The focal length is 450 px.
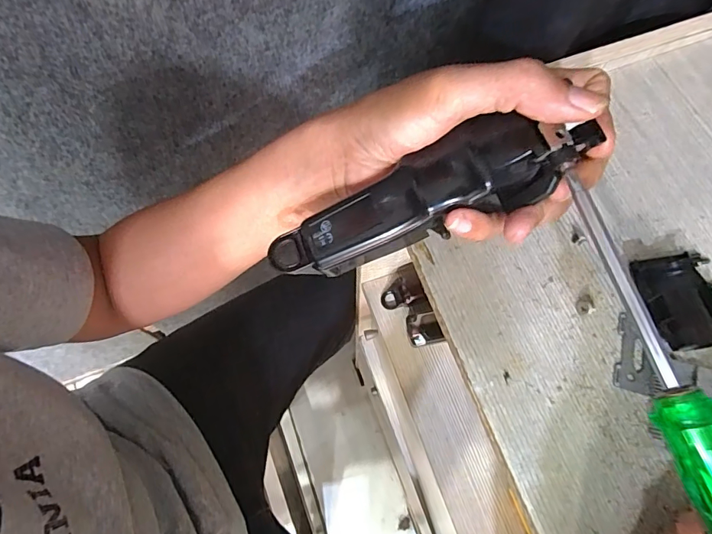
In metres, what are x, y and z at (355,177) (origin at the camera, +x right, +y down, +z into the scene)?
(-0.001, -0.053, 0.267)

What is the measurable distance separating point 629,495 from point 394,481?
0.920m

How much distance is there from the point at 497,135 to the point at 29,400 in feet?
1.106

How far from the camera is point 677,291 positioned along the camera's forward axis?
0.259 m

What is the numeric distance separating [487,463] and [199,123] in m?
0.489

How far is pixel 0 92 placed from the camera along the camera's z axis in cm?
38.8

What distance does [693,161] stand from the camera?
0.976 ft

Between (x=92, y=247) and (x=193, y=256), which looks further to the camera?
(x=92, y=247)

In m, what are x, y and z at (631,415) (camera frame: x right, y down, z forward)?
(0.140, 0.076, 0.243)

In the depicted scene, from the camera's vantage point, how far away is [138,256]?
1.141ft

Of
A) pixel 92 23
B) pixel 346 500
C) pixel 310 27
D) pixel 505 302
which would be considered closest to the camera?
pixel 505 302

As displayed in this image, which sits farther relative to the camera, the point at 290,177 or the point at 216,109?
the point at 216,109

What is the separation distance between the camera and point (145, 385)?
0.523 m

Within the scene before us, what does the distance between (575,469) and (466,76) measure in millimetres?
197

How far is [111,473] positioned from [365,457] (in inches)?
32.30

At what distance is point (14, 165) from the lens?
47.0cm

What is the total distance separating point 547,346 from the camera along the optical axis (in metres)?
0.257

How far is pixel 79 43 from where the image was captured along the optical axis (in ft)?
1.242

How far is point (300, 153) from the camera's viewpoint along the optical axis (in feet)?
0.913

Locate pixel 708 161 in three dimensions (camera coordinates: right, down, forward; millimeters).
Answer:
(216, -65, 297)

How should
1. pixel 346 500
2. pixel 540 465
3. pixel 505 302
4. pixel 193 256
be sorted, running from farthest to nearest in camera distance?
1. pixel 346 500
2. pixel 193 256
3. pixel 505 302
4. pixel 540 465

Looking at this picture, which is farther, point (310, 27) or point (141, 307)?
point (310, 27)

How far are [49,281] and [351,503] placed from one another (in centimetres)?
93.1
